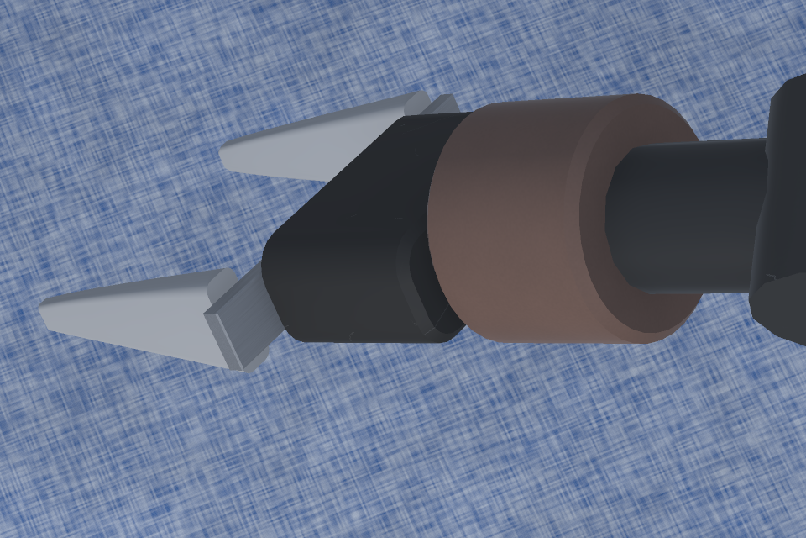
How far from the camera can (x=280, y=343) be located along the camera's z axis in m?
1.31

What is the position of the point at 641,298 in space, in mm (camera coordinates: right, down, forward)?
(66, 8, 859)

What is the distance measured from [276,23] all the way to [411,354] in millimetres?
168

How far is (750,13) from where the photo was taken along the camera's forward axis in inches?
54.19

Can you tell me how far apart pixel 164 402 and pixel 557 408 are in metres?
0.17

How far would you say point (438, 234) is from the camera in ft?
2.85

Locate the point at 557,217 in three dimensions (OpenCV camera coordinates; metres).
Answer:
(0.042, -0.014, 0.840)

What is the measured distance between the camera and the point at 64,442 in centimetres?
129.2

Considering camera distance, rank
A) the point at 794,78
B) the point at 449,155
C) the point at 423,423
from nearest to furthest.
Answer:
the point at 794,78
the point at 449,155
the point at 423,423

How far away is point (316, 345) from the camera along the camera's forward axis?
131.1cm

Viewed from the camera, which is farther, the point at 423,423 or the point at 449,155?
the point at 423,423

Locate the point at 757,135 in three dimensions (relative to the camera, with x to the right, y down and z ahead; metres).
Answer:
(0.155, -0.058, 1.353)

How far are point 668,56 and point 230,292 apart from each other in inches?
19.75

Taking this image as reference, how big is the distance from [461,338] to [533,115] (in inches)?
17.84

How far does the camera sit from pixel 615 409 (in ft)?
4.27

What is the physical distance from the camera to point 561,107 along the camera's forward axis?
2.836 ft

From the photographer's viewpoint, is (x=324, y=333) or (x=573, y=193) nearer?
(x=573, y=193)

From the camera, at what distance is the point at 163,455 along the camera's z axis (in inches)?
50.82

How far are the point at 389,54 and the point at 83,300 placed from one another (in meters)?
0.44

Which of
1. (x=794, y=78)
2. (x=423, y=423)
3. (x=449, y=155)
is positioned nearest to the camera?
(x=794, y=78)

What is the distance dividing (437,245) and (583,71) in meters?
0.51

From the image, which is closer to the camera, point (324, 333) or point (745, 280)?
point (745, 280)

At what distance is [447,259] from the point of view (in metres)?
0.87
